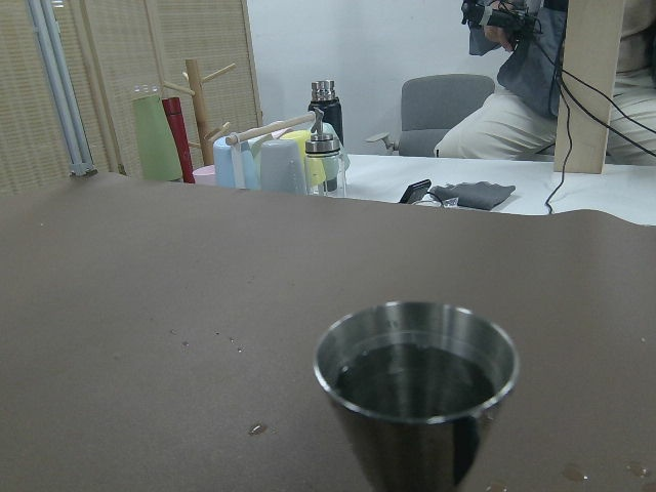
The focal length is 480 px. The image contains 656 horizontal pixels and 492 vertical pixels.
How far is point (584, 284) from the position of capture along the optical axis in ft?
1.202

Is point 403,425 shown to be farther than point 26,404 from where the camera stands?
No

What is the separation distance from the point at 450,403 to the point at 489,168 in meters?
1.058

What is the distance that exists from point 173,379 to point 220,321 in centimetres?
7.0

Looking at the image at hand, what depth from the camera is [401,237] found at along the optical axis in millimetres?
486

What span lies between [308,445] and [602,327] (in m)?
0.209

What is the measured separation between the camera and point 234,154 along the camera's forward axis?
74.3 centimetres

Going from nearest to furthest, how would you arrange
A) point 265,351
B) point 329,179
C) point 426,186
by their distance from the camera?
point 265,351, point 329,179, point 426,186

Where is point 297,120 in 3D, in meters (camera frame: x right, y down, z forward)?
(-0.056, -0.232, 0.863)

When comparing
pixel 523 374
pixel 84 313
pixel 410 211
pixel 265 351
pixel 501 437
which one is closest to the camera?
pixel 501 437

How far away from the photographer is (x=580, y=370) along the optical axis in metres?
0.276

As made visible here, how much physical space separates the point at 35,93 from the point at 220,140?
0.840m

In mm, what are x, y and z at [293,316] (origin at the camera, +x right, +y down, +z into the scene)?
(-26, 51, 359)

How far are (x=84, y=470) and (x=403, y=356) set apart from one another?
0.194 meters

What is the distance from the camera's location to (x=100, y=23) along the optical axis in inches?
55.09

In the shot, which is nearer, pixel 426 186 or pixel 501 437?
pixel 501 437

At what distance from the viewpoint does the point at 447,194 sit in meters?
0.880

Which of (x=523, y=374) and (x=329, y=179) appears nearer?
(x=523, y=374)

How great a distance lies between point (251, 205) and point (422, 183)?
32.6cm

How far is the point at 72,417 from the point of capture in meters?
0.274

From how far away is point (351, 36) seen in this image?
2.434 m

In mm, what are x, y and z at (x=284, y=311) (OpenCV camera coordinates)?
(-34, 48, 367)

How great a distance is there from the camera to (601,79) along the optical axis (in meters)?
0.938
